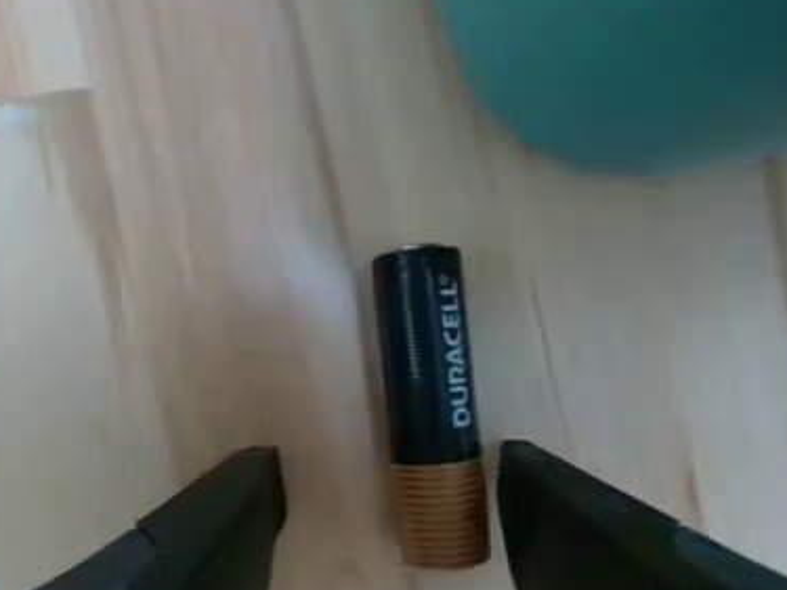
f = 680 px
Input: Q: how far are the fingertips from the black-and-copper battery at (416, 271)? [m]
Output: 0.034
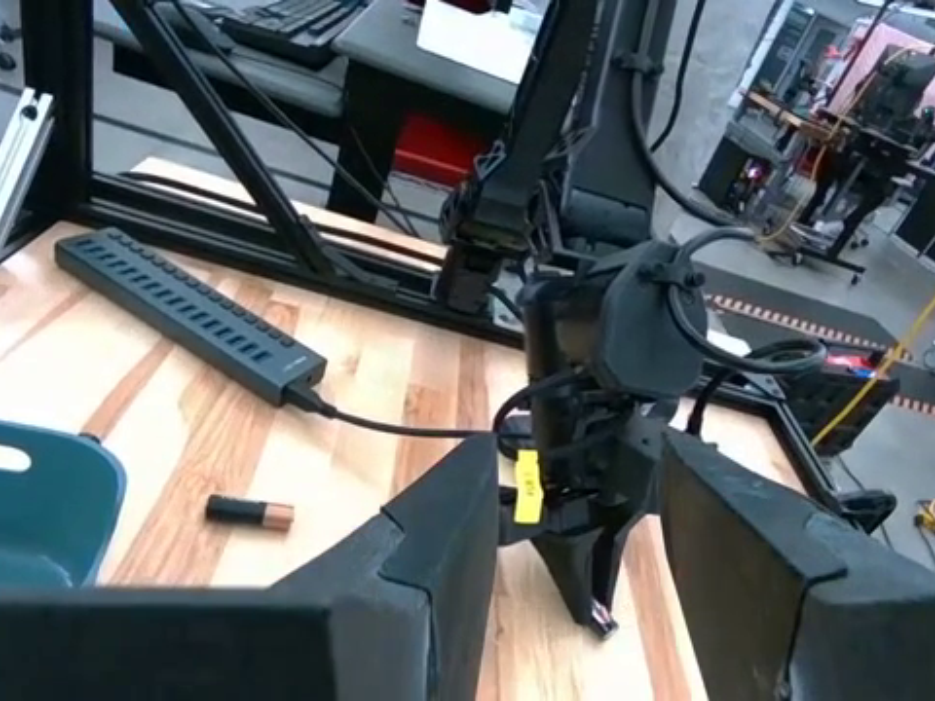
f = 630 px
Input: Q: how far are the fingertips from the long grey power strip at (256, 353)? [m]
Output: 0.410
